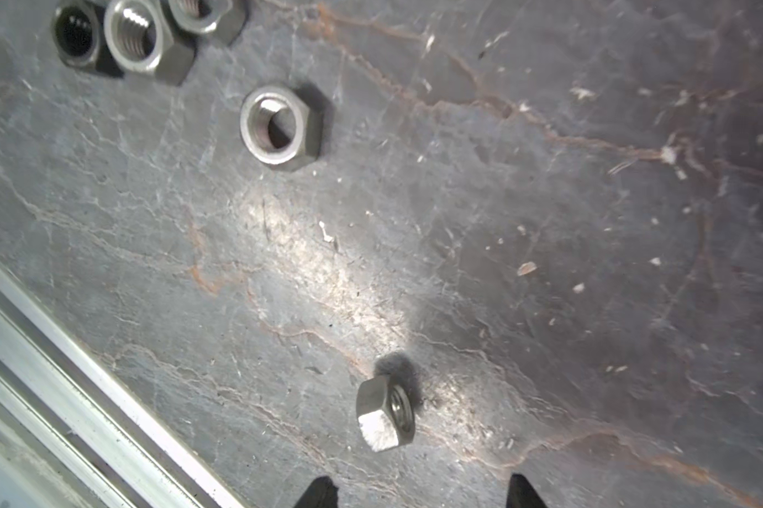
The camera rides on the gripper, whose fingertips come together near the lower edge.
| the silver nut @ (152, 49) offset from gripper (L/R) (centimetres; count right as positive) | -9.5 |
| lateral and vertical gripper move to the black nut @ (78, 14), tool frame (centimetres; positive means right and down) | -11.7, -11.0 |
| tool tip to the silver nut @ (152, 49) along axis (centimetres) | 9.7 |
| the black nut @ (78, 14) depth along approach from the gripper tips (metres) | 0.095 |
